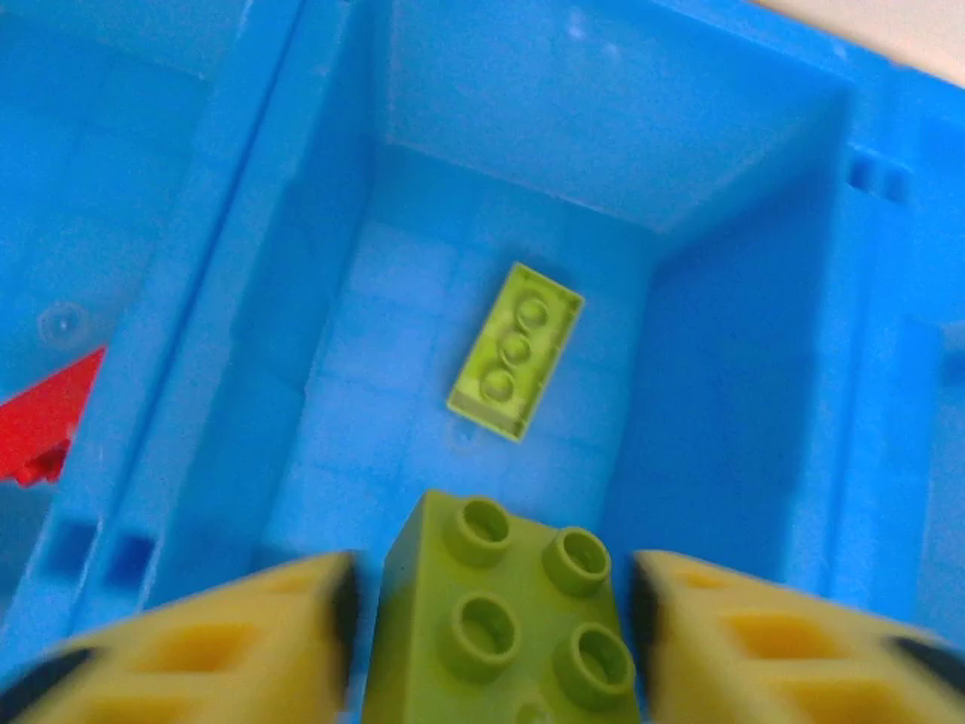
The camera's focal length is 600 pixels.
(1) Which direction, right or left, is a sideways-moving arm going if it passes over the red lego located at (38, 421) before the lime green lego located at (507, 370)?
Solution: Right
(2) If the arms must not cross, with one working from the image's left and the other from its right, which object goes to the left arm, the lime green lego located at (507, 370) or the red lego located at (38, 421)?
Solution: The red lego
